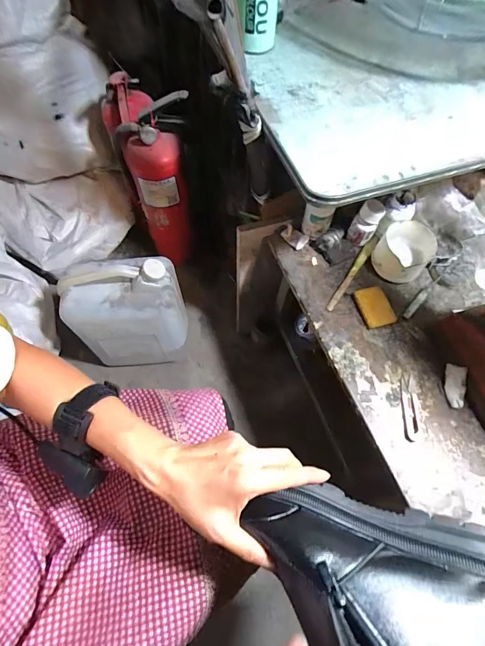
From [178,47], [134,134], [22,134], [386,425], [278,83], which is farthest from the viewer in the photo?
[178,47]

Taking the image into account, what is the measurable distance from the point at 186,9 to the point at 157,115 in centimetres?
18.0

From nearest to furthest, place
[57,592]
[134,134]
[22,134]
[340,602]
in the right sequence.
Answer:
[340,602]
[57,592]
[134,134]
[22,134]

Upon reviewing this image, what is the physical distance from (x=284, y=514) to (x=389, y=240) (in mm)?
520

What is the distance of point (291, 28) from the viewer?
0.648 meters

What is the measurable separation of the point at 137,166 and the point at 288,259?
1.390ft

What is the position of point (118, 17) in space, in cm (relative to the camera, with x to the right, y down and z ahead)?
(-35.2, -86.7, 102.1)

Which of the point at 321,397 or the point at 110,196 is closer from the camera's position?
the point at 321,397

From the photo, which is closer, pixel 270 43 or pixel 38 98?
pixel 270 43

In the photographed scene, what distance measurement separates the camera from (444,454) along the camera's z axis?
498mm

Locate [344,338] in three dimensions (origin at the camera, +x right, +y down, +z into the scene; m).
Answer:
(0.168, 0.025, 0.580)

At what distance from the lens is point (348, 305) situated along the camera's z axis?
0.606m

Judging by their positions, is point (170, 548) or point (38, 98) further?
point (38, 98)

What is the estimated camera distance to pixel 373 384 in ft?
1.790

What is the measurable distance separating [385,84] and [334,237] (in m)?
0.247

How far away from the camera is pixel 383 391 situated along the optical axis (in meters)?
0.540

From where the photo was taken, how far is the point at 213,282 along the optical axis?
1.099 metres

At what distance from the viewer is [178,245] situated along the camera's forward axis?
43.97 inches

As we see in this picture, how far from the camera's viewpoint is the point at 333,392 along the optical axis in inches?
36.97

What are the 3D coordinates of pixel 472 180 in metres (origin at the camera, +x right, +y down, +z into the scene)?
(0.394, -0.244, 0.610)

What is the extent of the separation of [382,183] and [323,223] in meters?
0.155

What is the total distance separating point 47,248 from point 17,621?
0.852 metres

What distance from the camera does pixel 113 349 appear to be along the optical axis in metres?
0.805
